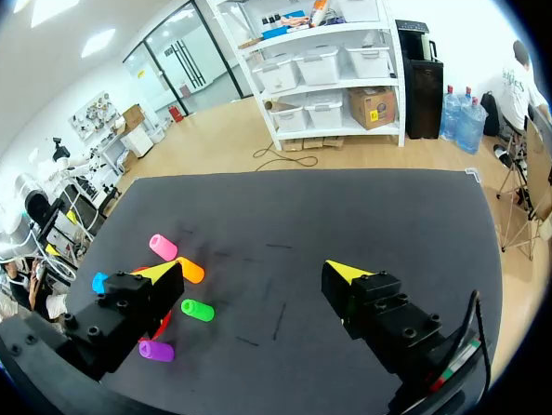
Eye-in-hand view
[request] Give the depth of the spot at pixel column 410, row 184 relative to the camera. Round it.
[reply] Measured from the camera, the spot at pixel column 410, row 184 is 0.3 metres away.
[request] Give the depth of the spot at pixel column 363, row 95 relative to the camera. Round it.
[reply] Measured from the camera, the spot at pixel column 363, row 95 is 1.1 metres away.
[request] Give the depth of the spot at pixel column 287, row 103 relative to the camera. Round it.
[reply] Measured from the camera, the spot at pixel column 287, row 103 is 1.4 metres away.
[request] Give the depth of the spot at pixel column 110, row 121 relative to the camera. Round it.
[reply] Measured from the camera, the spot at pixel column 110, row 121 is 2.4 metres away.
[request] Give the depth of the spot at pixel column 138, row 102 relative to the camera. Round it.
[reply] Measured from the camera, the spot at pixel column 138, row 102 is 2.9 metres away.
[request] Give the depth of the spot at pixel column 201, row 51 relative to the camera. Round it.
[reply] Measured from the camera, the spot at pixel column 201, row 51 is 2.3 metres away.
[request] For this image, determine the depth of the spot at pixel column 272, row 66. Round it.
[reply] Relative to the camera, the spot at pixel column 272, row 66 sits at a depth of 1.1 metres.
